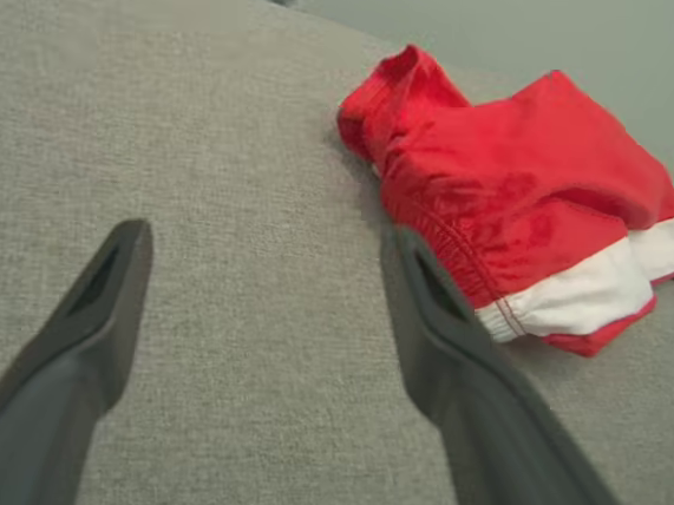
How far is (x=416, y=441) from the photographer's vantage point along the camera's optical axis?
22.7cm

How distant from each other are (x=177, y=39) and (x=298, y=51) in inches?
3.70

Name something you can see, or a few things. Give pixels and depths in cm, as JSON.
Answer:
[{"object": "garment", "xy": [521, 196], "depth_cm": 26.0}]

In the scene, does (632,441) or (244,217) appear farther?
(632,441)

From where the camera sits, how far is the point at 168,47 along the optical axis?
0.304 meters

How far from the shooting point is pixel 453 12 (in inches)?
33.47

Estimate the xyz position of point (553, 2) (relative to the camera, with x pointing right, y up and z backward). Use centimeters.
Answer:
(32.2, 37.6, -88.5)

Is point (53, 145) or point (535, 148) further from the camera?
point (535, 148)

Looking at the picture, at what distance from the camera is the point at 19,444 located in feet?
0.199

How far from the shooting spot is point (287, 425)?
203 mm

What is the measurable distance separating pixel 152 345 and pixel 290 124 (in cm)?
16.0

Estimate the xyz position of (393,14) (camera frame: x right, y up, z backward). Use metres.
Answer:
(0.082, 0.344, -0.825)

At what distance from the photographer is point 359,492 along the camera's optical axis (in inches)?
8.07

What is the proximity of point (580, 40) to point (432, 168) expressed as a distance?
2.723 ft

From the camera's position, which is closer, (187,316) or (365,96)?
(187,316)

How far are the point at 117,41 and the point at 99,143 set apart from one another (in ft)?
0.283

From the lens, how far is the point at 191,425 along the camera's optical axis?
0.186 m

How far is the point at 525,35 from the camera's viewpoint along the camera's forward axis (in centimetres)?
91.9
